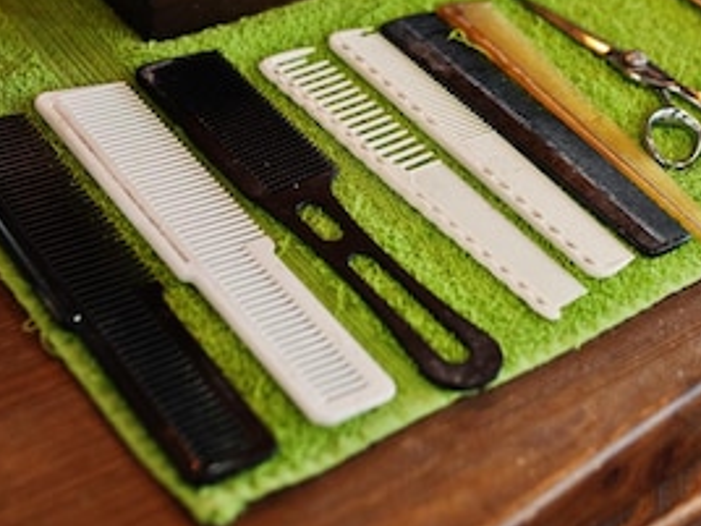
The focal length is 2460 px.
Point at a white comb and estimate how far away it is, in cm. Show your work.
Pixel: (215, 249)
Endpoints: (69, 90), (364, 409)
Size in the image = sqrt((364 - 69)**2 + (409 - 90)**2) = 434 px
Real size ~ 15.3 cm
Depth = focal length * real size / size in the image = 2460 * 15.3 / 434 = 86.7 cm
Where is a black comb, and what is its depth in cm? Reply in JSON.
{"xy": [103, 297], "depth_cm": 84.6}
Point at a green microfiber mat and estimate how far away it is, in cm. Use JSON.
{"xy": [53, 27], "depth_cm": 97.6}
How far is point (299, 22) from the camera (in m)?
1.00
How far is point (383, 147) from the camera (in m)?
0.93
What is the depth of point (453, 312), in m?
0.86
